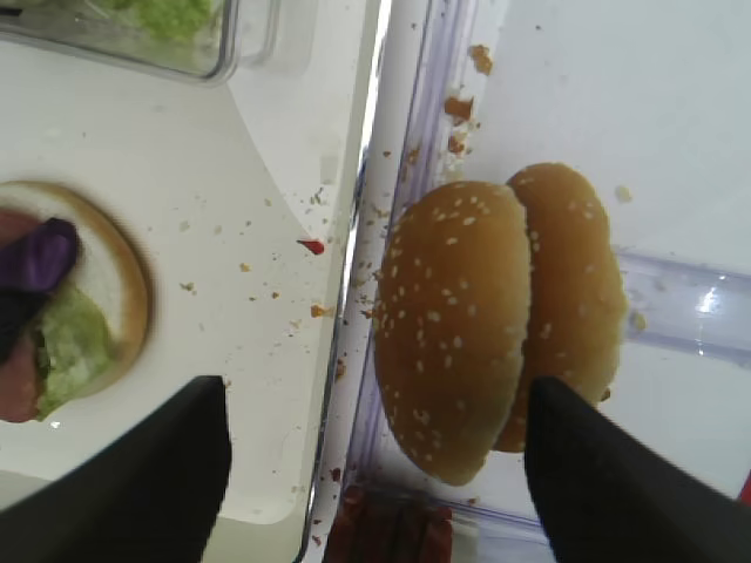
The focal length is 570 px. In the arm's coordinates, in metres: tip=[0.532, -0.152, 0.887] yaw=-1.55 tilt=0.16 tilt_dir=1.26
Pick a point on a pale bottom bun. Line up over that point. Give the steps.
Pale bottom bun: pixel (575, 331)
Where the gripper would land: (391, 365)
Error right in the picture ≈ 0.043 m
Error up in the picture ≈ 0.010 m
Picture right, in the arm's axes = (cos(yaw), sin(yaw)) = (cos(-1.55), sin(-1.55)) = (0.021, -1.000)
Picture up, in the arm's axes = (-sin(yaw), cos(yaw)) = (1.000, 0.021)
Move = error right × picture right + error up × picture up = 0.043 × (0.021, -1.000) + 0.010 × (1.000, 0.021) = (0.011, -0.043) m
Goal = tip + move = (0.532, -0.152) + (0.011, -0.043) = (0.543, -0.195) m
Length of the move = √(0.011² + (-0.043)²) = 0.044 m
Lined up already (within 0.02 m)? 0.044 ≥ 0.02, so no
